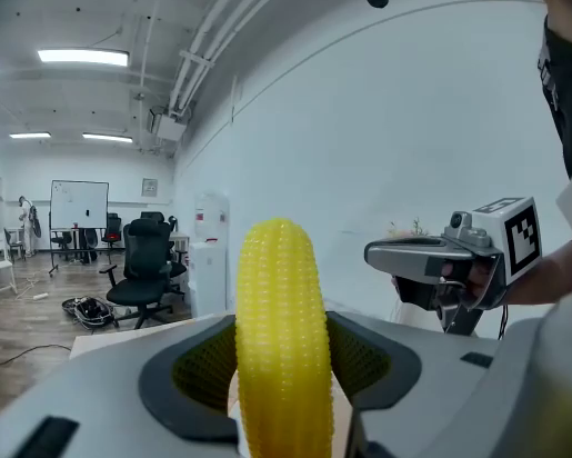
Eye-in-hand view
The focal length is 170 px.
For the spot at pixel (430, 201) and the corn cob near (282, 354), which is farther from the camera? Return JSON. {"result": "spot at pixel (430, 201)"}
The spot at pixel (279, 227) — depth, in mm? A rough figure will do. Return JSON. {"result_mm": 111}
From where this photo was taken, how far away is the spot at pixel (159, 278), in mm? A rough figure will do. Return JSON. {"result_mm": 1446}
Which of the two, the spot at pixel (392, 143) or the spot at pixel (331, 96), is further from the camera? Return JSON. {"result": "spot at pixel (331, 96)"}
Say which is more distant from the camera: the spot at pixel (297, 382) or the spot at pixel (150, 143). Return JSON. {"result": "spot at pixel (150, 143)"}
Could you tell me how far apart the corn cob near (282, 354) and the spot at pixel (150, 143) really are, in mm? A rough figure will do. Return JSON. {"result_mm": 5705}
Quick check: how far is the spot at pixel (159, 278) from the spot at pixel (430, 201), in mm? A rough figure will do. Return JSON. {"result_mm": 2139}
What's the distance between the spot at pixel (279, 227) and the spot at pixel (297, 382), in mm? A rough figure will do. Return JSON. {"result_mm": 98}
